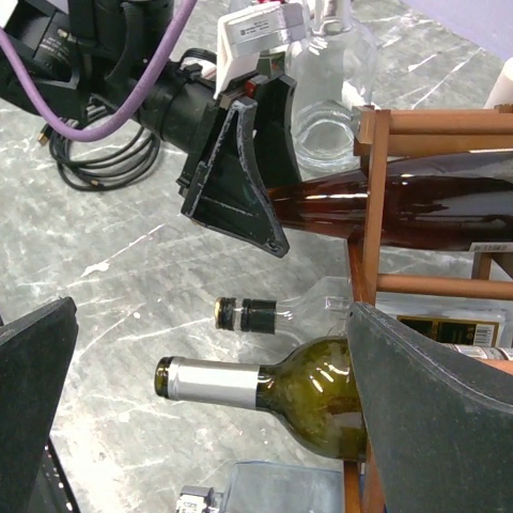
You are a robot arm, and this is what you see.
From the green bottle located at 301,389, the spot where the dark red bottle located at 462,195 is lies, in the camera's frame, 120 mm right, 123 mm up and 46 mm forward.
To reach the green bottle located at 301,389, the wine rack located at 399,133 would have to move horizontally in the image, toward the left.
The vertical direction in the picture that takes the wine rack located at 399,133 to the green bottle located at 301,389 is down.
